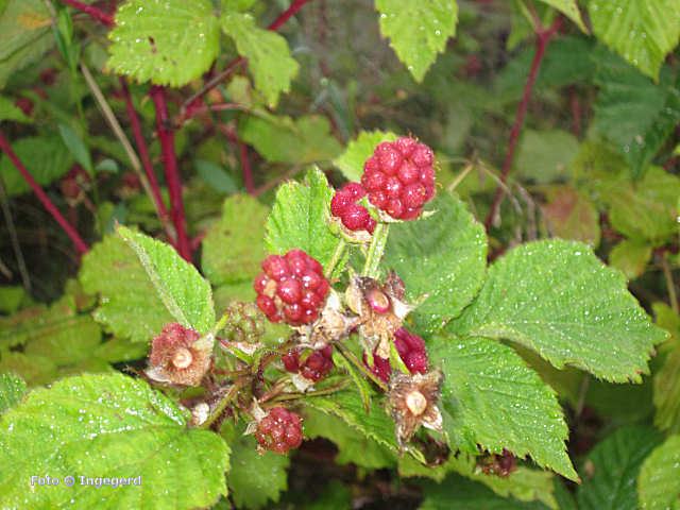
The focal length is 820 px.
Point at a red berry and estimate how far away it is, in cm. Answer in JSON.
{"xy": [279, 430], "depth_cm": 17.5}
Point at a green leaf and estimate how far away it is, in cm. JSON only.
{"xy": [563, 311], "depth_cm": 21.1}
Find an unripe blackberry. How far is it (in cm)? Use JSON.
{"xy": [400, 177], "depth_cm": 16.4}
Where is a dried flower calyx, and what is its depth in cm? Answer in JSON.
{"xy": [378, 310], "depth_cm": 15.8}
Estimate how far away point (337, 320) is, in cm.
15.7
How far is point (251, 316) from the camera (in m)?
0.172
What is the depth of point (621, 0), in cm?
29.1
